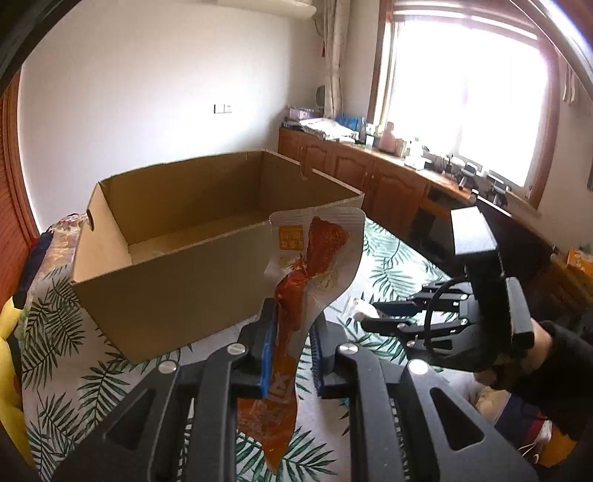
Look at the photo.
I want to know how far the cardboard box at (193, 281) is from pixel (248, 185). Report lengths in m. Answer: 0.291 m.
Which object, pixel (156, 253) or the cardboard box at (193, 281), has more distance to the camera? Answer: Pixel (156, 253).
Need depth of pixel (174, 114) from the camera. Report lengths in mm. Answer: 1439 mm.
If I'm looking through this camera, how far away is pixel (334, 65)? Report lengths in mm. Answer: 1527 mm.
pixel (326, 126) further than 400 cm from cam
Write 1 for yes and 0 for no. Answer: 0
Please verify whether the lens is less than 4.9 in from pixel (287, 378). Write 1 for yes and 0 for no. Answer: 1
